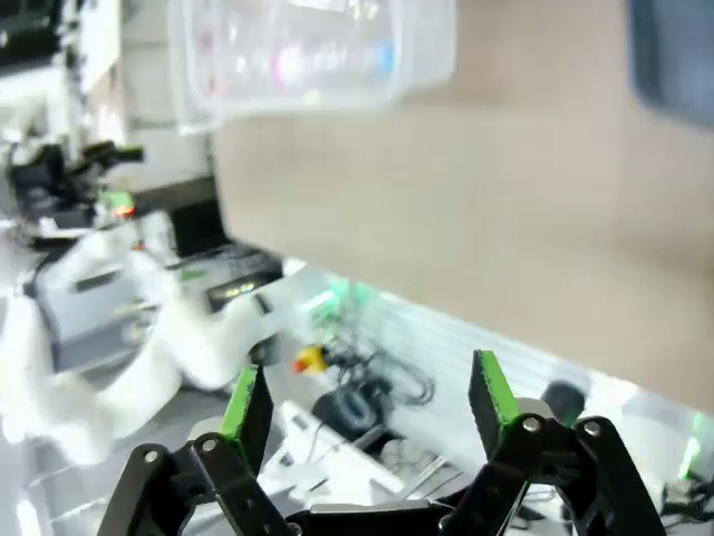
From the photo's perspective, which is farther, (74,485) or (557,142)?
(74,485)

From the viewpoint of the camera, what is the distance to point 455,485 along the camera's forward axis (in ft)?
2.853

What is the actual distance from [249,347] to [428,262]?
0.469 m

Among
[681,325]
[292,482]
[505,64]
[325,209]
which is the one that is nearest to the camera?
[681,325]

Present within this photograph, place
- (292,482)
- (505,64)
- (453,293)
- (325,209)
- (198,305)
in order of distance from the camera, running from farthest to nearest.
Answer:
(292,482) → (198,305) → (325,209) → (453,293) → (505,64)

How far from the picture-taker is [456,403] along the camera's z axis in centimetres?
80.8

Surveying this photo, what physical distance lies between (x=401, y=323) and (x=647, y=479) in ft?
1.919

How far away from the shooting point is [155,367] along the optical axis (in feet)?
2.641

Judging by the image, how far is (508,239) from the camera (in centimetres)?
45.4

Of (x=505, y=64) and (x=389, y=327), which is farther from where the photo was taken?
(x=389, y=327)

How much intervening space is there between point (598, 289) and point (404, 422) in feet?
2.254

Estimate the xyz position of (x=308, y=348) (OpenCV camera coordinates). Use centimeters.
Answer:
(-13.2, 19.6, 108.6)

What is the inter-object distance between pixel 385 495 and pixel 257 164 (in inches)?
33.08

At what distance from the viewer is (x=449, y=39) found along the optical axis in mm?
410

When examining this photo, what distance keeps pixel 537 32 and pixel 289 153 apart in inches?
18.90

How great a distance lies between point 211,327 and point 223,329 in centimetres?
2.8

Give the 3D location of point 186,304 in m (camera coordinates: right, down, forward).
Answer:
(-0.387, 0.063, 0.867)

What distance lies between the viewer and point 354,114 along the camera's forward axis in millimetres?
563

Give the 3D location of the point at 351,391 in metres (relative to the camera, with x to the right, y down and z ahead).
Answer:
(-0.013, 0.291, 1.001)

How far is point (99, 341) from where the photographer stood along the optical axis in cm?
398.4

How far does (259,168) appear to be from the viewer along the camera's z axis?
797 mm

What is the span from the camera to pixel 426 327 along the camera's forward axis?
809 mm
